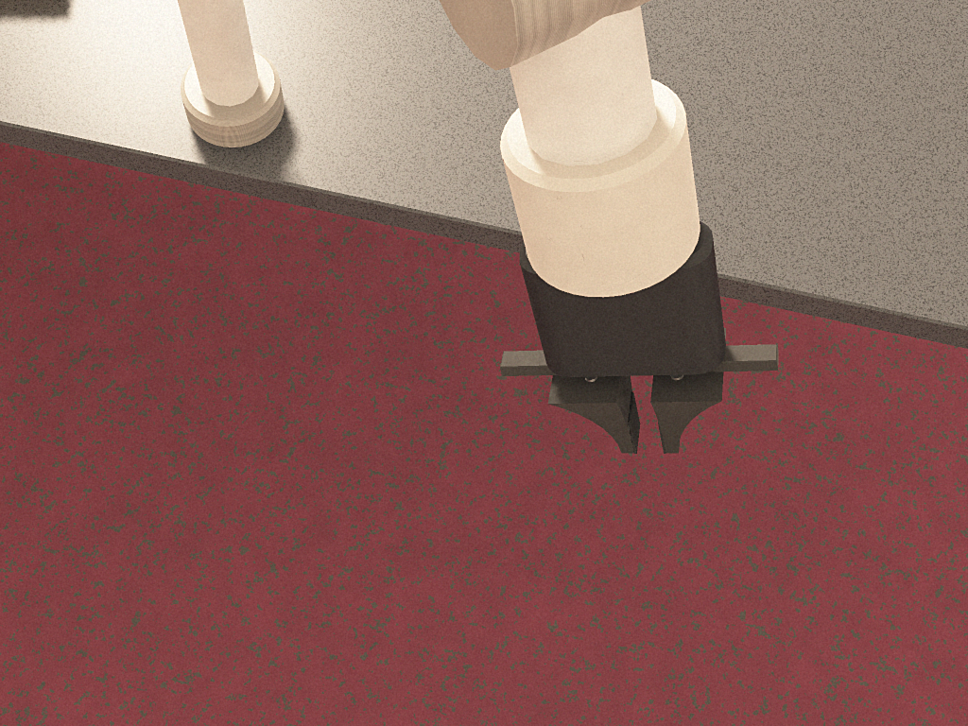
The camera's distance to point (608, 211) comes out to 17.4 inches.
The camera's distance to point (253, 122) comes out to 40.5 inches.
The camera's distance to point (180, 84) comes out to 42.4 inches.
The camera's distance to point (937, 598) comes out to 68.3 inches.
